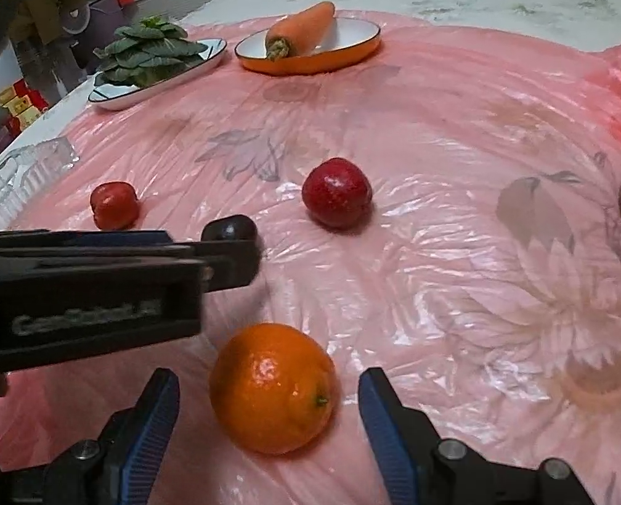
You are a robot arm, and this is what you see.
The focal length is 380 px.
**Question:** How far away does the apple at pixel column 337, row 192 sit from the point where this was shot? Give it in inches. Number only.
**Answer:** 7.1

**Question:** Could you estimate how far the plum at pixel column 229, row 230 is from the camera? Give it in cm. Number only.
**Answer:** 17.7

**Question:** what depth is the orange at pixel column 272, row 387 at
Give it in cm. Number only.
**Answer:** 10.9

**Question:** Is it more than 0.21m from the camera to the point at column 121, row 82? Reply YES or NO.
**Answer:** YES.

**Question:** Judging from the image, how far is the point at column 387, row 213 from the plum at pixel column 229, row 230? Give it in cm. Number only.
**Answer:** 8.0

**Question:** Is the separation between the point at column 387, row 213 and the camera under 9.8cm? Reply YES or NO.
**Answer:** NO.

